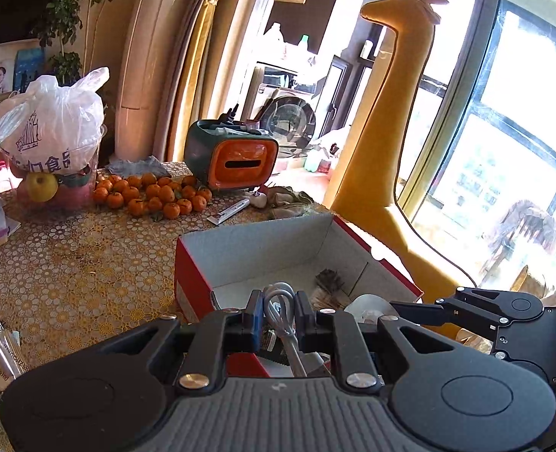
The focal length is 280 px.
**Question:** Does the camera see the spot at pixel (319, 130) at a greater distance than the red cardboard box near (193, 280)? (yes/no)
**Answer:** yes

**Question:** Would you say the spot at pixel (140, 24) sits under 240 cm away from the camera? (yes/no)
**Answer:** yes

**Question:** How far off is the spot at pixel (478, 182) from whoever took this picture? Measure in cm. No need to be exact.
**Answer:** 187 cm

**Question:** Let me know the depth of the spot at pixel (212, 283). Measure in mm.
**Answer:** 409 mm

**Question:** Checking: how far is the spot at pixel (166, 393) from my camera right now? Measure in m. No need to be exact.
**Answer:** 0.05 m

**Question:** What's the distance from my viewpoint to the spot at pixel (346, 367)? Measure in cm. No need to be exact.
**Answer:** 6 cm

